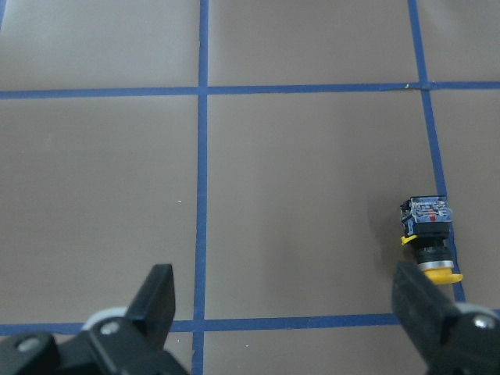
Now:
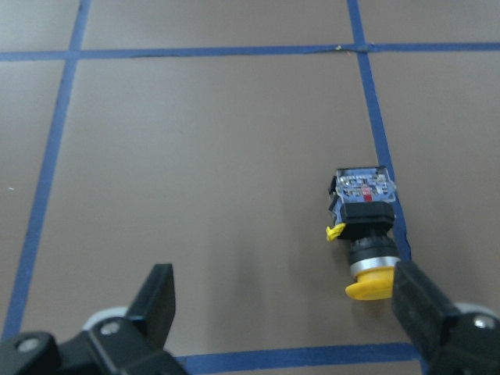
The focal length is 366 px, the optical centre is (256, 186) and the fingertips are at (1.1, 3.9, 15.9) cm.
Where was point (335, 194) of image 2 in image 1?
[409, 214]
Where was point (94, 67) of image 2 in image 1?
[220, 101]
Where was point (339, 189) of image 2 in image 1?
[413, 211]
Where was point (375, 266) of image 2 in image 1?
[436, 266]
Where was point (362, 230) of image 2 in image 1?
[429, 241]
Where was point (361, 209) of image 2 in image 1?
[428, 227]
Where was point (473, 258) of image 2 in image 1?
out of view
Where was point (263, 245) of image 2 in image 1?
[356, 246]
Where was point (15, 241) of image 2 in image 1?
[190, 240]
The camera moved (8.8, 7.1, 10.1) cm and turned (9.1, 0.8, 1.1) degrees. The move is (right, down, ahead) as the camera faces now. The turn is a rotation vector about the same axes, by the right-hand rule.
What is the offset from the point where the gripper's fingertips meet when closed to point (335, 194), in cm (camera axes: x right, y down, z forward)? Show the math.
In image 1: (409, 214)
Lens distortion: small
Corrected for the turn = (409, 214) rotated by (-9.1, -0.8, -1.1) degrees = (408, 270)
Shift in y = 270 - 194 = 76 px
Pixels from centre = 270 - 186 = 84 px
Depth = (focal length · move down - pixels from centre · move ahead) / shift = (366 · 7.1 - 84 · 10.1) / 76 = (2598.6 - 848.4) / 76 = 1750.2 / 76 = 23.0 cm
Right of the camera = (x - centre x) · depth / focal length = (335 - 256) · 23.0 / 366 = 5.0 cm
Down from the camera = (y - centre y) · depth / focal length = (194 - 186) · 23.0 / 366 = 0.5 cm
From the fingertips = (right, down, depth) - fingertips = (5.0, 0.5, 23.0) - (1.1, 3.9, 15.9) = (3.9, -3.4, 7.1) cm
Would the fingertips close on that exact spot? no
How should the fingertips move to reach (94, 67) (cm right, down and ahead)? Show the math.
In image 1: (220, 101)
Lens distortion: small
Corrected for the turn = (220, 101) rotated by (-9.1, -0.8, -1.1) degrees = (215, 161)
Shift in x = 215 - 94 = 121 px
Pixels from centre = 215 - 256 = -41 px
Depth = (focal length · move right - pixels from centre · move ahead) / shift = (366 · 8.8 - (-41) · 10.1) / 121 = (3220.8 - (-414.1)) / 121 = 3634.9 / 121 = 30.0 cm
Right of the camera = (x - centre x) · depth / focal length = (94 - 256) · 30.0 / 366 = -13.3 cm
Down from the camera = (y - centre y) · depth / focal length = (67 - 186) · 30.0 / 366 = -9.8 cm
From the fingertips = (right, down, depth) - fingertips = (-13.3, -9.8, 30.0) - (1.1, 3.9, 15.9) = (-14.4, -13.7, 14.1) cm
Would the fingertips close on that exact spot? no
